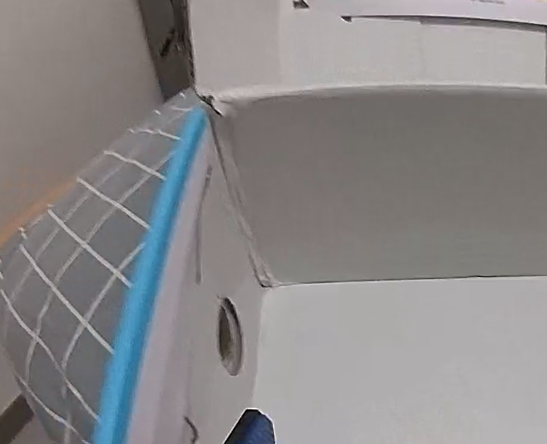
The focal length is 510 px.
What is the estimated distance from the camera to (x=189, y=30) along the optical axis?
0.642 ft

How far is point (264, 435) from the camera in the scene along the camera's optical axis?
0.11 m

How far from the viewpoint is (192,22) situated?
19.7 cm

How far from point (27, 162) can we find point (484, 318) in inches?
28.62

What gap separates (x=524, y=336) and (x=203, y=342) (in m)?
0.16

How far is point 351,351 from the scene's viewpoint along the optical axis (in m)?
0.24

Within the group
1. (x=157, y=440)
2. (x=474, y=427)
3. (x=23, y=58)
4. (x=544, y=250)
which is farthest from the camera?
(x=23, y=58)

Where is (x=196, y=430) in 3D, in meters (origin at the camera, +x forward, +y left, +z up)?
(0.165, 0.029, -0.070)

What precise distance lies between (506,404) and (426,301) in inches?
2.74

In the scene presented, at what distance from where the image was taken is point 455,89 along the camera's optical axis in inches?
7.20

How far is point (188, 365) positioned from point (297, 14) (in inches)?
12.93

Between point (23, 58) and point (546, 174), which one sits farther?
point (23, 58)

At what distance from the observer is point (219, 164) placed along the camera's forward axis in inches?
8.38

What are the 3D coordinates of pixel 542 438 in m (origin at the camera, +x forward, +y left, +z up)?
(0.188, -0.117, -0.096)

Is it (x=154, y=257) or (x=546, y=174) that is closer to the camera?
(x=154, y=257)

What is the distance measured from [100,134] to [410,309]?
27.56 inches

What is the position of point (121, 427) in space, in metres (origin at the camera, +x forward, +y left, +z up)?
(0.114, 0.040, -0.047)

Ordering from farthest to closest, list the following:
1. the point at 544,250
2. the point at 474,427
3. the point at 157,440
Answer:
1. the point at 544,250
2. the point at 474,427
3. the point at 157,440

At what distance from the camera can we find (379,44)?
1.291 feet

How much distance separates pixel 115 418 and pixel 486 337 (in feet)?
0.61

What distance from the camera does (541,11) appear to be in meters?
0.36

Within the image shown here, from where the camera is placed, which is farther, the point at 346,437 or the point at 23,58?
the point at 23,58

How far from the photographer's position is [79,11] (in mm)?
695
